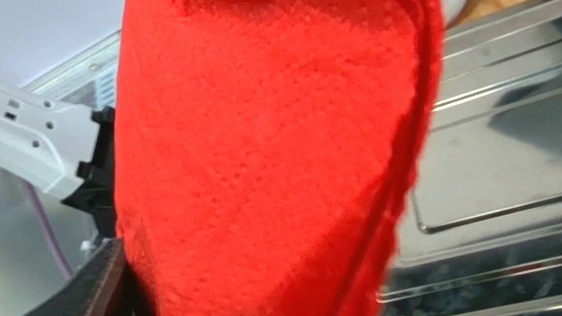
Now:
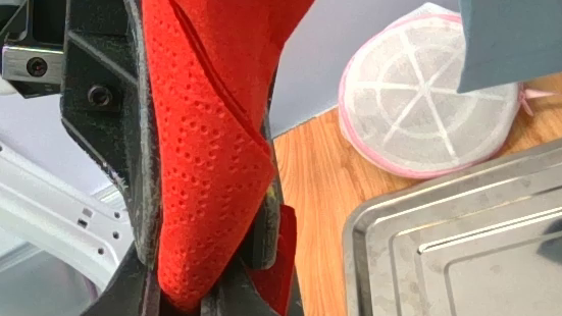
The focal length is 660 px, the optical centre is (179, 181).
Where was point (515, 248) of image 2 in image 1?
[468, 121]
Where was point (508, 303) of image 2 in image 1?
[467, 176]
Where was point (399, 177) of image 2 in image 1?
hidden
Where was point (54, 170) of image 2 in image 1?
out of view
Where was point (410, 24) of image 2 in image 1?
out of view
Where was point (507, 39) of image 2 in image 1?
out of view
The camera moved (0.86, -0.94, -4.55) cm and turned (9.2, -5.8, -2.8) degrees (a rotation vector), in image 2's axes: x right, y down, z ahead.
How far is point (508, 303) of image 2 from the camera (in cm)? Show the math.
Same point in image 1: (467, 176)
Lens distortion: small
With the camera's turn undone = (467, 176) rotated by (-9.2, 5.8, 2.8) degrees = (553, 302)
Disparity in x = 553 - 508 = 45 px
Pixels from centre = 553 - 179 = 374 px
Depth = (focal length · move right - pixels from centre · move ahead) / disparity = (660 · 0.86 - 374 · (-4.55)) / 45 = (567.6 - (-1701.7)) / 45 = 2269.3 / 45 = 50.4 cm
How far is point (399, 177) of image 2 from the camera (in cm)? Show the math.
Same point in image 1: hidden, so can't triangulate
Depth by eye ≈ 64.6 cm
